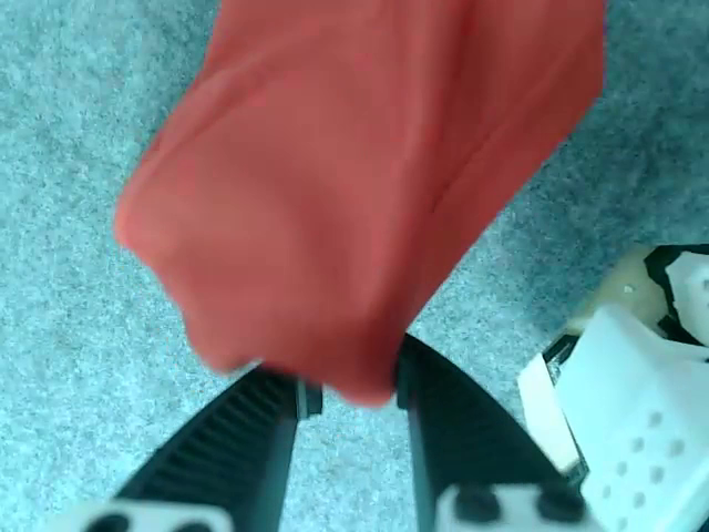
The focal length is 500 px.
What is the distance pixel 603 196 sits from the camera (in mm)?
185

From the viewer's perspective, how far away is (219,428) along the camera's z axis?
0.321 feet

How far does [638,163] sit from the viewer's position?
0.180 m

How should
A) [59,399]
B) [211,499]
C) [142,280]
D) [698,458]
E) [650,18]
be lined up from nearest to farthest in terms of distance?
1. [211,499]
2. [698,458]
3. [650,18]
4. [142,280]
5. [59,399]

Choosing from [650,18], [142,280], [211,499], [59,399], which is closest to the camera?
[211,499]

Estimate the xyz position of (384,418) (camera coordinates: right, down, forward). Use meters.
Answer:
(0.015, 0.070, 0.230)

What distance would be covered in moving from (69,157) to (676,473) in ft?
0.732

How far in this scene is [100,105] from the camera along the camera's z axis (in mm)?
191

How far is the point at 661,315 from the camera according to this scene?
0.668 feet

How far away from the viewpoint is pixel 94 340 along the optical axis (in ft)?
0.759

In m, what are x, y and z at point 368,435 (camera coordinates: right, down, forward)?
(0.007, 0.079, 0.235)

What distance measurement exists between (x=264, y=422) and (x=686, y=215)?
17.1cm

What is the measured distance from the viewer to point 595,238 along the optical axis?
19.1 centimetres

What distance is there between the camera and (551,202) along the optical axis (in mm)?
188

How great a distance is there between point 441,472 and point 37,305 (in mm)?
214

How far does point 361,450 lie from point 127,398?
11.5cm

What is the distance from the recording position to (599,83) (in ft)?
0.524

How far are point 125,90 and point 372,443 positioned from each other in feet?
0.602

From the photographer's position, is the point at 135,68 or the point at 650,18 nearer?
the point at 650,18

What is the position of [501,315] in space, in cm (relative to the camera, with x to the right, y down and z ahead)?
(6.1, 2.0, 20.5)

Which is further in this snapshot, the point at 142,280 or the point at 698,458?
the point at 142,280

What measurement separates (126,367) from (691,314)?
0.238 metres

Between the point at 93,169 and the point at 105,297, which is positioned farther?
the point at 105,297
